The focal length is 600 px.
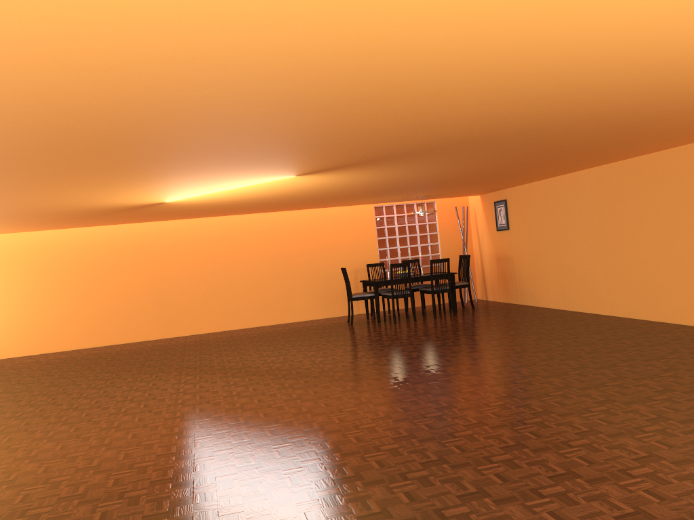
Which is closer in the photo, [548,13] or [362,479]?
[548,13]

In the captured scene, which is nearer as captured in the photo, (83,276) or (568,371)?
(568,371)

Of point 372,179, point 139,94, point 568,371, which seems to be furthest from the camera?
point 372,179

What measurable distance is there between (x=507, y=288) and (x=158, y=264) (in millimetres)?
5252

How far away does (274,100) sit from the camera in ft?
8.42

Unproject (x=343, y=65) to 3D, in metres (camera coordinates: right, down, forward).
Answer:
(-0.01, -0.70, 2.17)

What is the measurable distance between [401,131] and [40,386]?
15.1 feet

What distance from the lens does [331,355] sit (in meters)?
6.06

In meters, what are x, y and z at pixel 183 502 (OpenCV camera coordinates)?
(-0.73, 1.08, 2.68)

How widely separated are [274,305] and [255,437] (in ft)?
19.1

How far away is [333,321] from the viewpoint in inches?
356

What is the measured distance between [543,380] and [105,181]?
11.3ft

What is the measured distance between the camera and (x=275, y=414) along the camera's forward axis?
13.2 feet

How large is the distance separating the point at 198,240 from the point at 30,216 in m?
3.04

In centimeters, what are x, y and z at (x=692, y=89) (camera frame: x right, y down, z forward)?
(182, -90, 317)

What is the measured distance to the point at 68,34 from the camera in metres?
1.66

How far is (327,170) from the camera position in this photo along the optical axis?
4.97 meters

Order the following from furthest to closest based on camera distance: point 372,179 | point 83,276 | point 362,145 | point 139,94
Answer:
point 83,276, point 372,179, point 362,145, point 139,94

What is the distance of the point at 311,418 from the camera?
3.83m

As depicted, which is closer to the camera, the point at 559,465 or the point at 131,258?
the point at 559,465

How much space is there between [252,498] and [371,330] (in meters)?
5.07

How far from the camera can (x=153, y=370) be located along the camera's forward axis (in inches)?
245

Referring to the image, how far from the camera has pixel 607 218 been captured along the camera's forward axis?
6.77 meters
